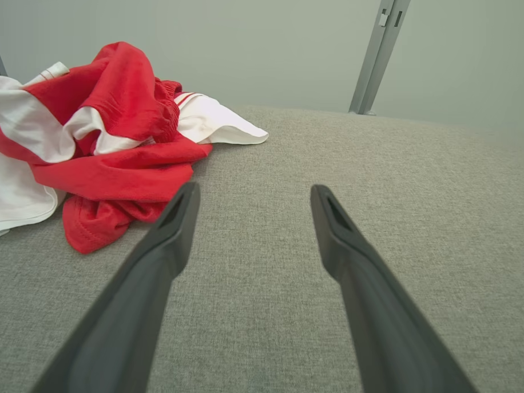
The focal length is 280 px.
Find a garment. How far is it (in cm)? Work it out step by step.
Location: (90, 134)
Opposite edges: (72, 69), (110, 242)
Apparent size = sqrt((110 - 72)**2 + (242 - 69)**2) = 177 px
True size ~ 13.1 cm
Distance from the camera = focal length * true size / apparent size = 280 * 13.1 / 177 = 20.7 cm
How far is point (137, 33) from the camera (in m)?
0.65
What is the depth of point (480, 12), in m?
0.61
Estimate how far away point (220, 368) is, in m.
0.15
